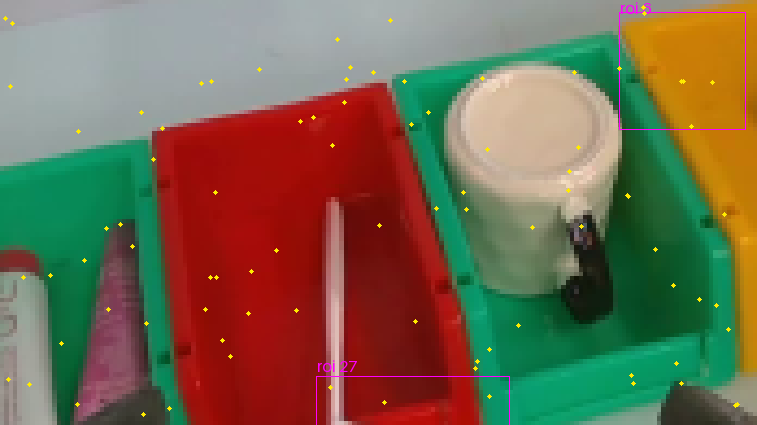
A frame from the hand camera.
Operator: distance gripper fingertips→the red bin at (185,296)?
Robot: About 25.1 cm straight-line.
